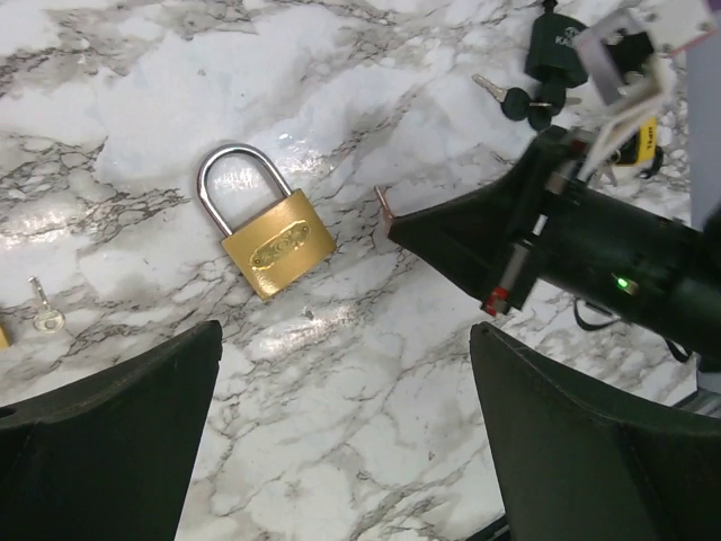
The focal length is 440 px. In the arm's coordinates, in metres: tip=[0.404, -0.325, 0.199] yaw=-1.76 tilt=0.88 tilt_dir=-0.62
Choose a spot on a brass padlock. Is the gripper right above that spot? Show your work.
Brass padlock: at (286, 241)
Going straight down, the gripper lands at: (239, 279)
Offset right in the picture ≈ 0.028 m
Offset up in the picture ≈ 0.027 m
Picture right, in the arm's axes = (cos(yaw), sin(yaw)) = (cos(-1.76), sin(-1.76)) = (-0.188, -0.982)
Picture up, in the arm's axes = (-sin(yaw), cos(yaw)) = (0.982, -0.188)
Move = offset right × picture right + offset up × picture up = 0.028 × (-0.188, -0.982) + 0.027 × (0.982, -0.188) = (0.021, -0.033) m
New position = tip + move = (0.404, -0.325) + (0.021, -0.033) = (0.425, -0.358) m
Distance to move = √(0.021² + (-0.033)²) = 0.039 m
Lined up (within 0.02 m)? 0.039 ≥ 0.02, so no
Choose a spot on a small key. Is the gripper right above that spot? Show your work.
Small key: at (49, 321)
Going straight down, the gripper lands at: (239, 279)
Offset right in the picture ≈ -0.114 m
Offset up in the picture ≈ -0.019 m
Picture right, in the arm's axes = (cos(yaw), sin(yaw)) = (cos(-1.76), sin(-1.76)) = (-0.188, -0.982)
Picture up, in the arm's axes = (-sin(yaw), cos(yaw)) = (0.982, -0.188)
Move = offset right × picture right + offset up × picture up = -0.114 × (-0.188, -0.982) + (-0.019) × (0.982, -0.188) = (0.003, 0.116) m
New position = tip + move = (0.404, -0.325) + (0.003, 0.116) = (0.407, -0.209) m
Distance to move = √(0.003² + 0.116²) = 0.116 m
Lined up (within 0.02 m)? 0.116 ≥ 0.02, so no
